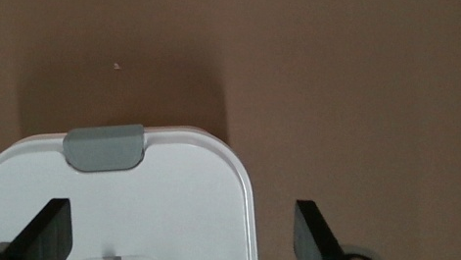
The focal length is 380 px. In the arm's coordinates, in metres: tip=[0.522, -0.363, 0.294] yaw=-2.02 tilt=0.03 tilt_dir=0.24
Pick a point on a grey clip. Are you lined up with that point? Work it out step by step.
Grey clip: pixel (104, 147)
Where the gripper would land: (196, 142)
Offset right in the picture ≈ -0.074 m
Offset up in the picture ≈ -0.003 m
Picture right, in the arm's axes = (cos(yaw), sin(yaw)) = (cos(-2.02), sin(-2.02)) = (-0.434, -0.901)
Picture up, in the arm's axes = (-sin(yaw), cos(yaw)) = (0.901, -0.434)
Move = offset right × picture right + offset up × picture up = -0.074 × (-0.434, -0.901) + (-0.003) × (0.901, -0.434) = (0.029, 0.068) m
New position = tip + move = (0.522, -0.363) + (0.029, 0.068) = (0.551, -0.295) m
Distance to move = √(0.029² + 0.068²) = 0.074 m
Lined up (within 0.02 m)? 0.074 ≥ 0.02, so no
